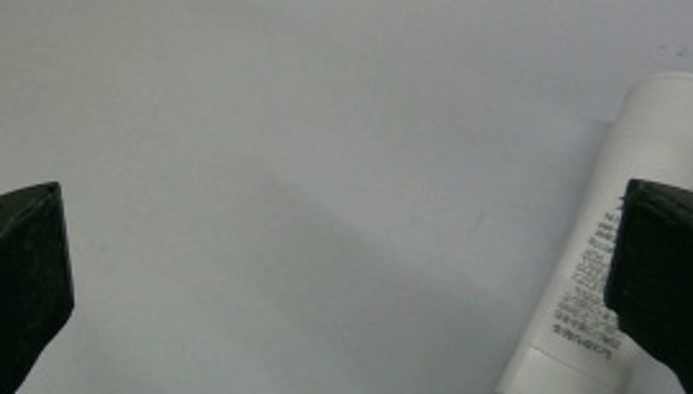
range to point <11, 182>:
6.9 inches
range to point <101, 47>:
8.0 inches
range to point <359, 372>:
5.3 inches
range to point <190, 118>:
7.1 inches
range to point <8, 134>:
7.3 inches
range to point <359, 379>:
5.2 inches
